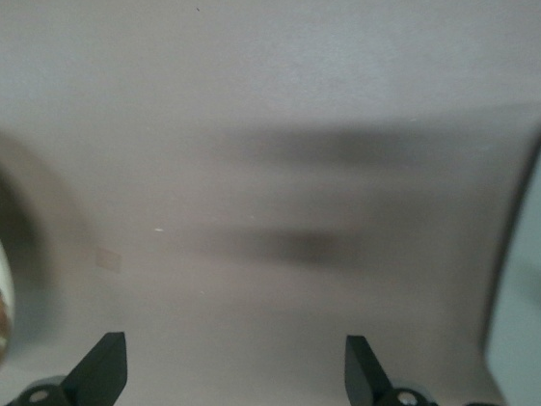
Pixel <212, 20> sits 306 millimeters from the camera.
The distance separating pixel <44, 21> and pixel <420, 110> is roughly 338 millimeters.
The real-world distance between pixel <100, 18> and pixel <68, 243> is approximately 225 millimeters.
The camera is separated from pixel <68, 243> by 391 millimeters.
